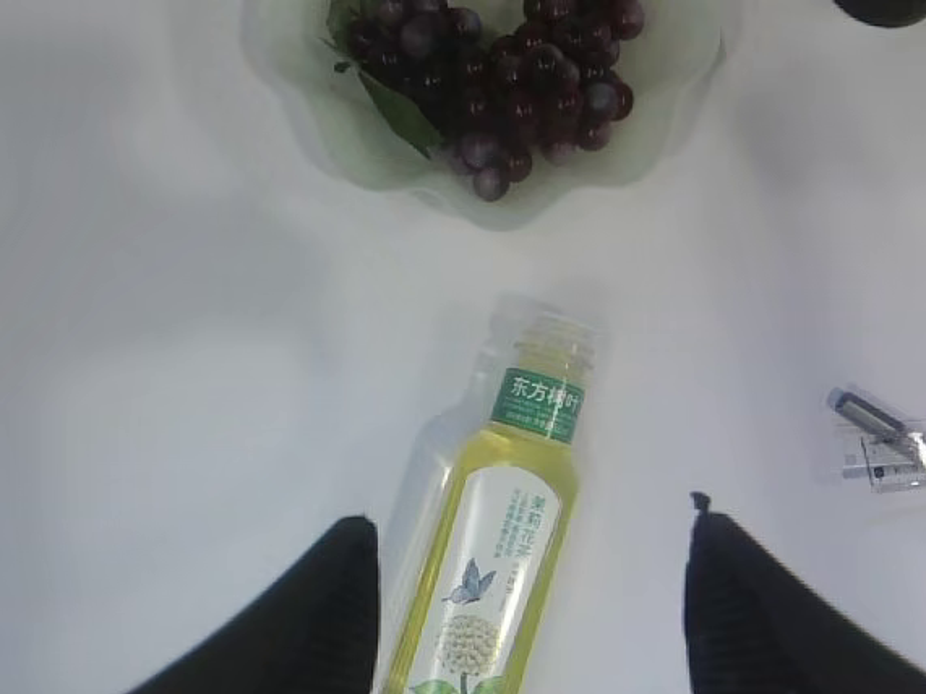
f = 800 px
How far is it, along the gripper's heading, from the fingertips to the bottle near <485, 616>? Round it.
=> About 18 cm
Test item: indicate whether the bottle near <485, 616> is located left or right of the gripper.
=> Left
